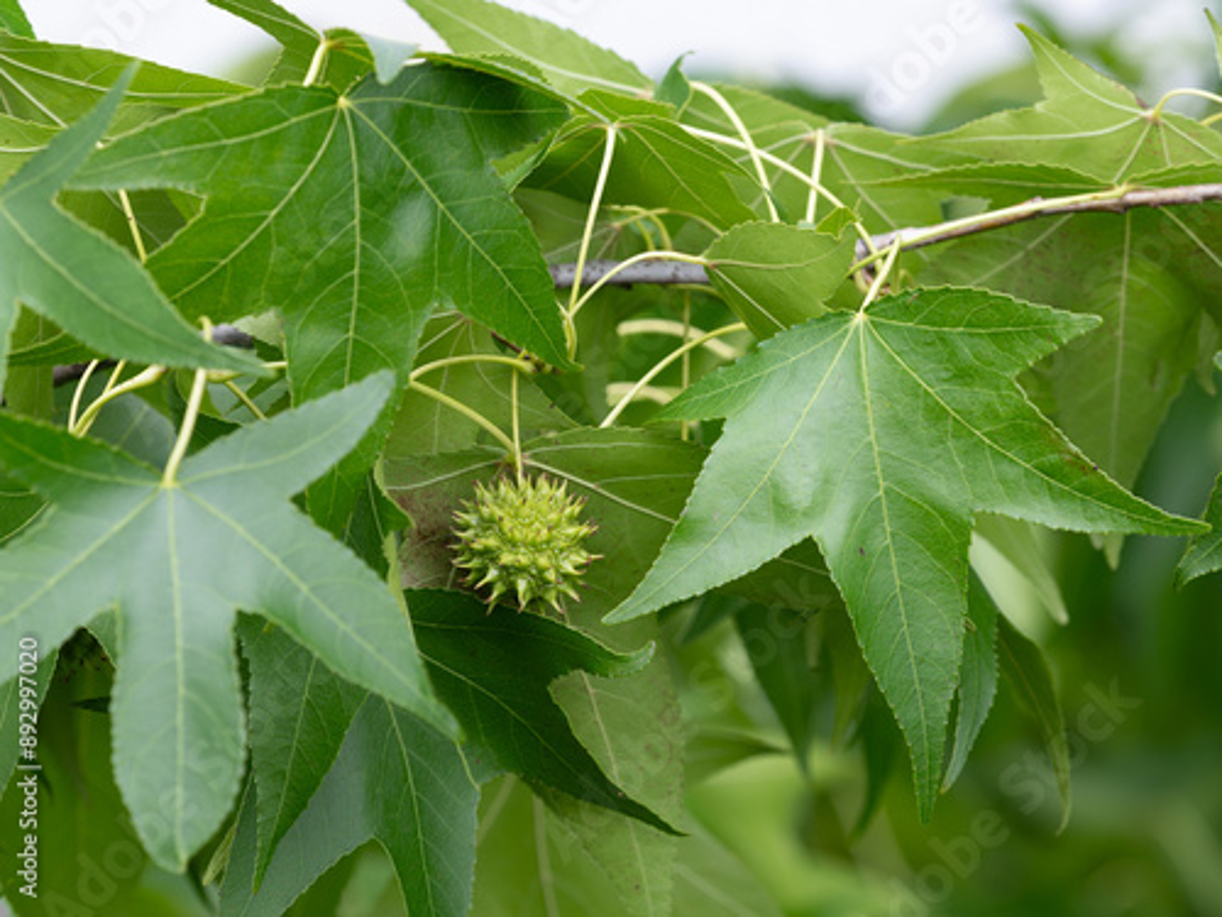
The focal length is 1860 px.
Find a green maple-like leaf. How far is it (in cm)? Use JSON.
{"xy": [888, 475], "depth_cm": 39.2}
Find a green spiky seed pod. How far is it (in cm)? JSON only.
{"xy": [524, 541], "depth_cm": 39.1}
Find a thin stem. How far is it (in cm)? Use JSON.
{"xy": [998, 221], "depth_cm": 42.7}
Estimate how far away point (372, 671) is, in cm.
31.7
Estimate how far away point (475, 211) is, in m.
0.38
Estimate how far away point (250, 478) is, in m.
0.33
